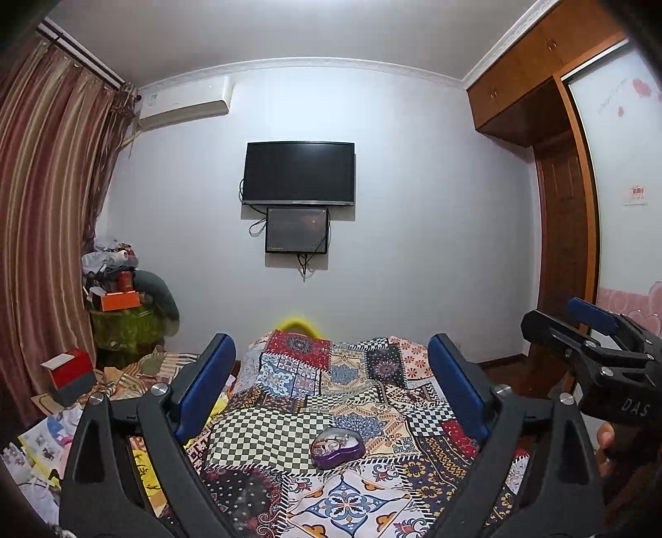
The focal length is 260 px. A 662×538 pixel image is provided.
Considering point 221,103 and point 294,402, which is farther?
point 221,103

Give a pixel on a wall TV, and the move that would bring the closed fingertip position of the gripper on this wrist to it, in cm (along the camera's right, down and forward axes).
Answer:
[298, 173], offset (-21.3, -63.5, 141.8)

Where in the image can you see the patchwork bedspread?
[352,385]

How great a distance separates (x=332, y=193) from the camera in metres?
1.569

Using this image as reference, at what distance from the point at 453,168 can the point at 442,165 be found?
0.100 metres

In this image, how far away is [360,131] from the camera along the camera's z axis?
1619mm

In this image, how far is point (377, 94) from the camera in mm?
1606

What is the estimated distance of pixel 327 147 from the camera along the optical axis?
1550 millimetres

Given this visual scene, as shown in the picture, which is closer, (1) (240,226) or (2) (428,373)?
(2) (428,373)

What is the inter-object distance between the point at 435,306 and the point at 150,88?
3054mm

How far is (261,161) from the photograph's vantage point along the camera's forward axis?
1.528 metres

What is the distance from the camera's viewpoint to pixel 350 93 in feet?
5.230

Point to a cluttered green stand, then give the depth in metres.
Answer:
[123,326], 1.143 metres

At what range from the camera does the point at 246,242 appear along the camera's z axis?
5.331ft

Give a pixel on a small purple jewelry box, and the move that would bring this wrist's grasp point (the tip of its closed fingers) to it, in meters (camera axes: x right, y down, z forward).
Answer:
[337,447], offset (0.012, 0.304, 0.259)

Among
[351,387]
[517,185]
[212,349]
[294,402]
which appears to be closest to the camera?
[212,349]

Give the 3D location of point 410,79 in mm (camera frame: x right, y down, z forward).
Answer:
(649, -1547, 1612)

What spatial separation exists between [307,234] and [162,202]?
3.790 feet

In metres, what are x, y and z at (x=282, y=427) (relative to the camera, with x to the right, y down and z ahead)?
(-0.105, 0.345, 0.463)

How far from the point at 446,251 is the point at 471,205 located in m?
0.435

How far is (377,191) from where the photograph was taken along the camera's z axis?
1.654 metres
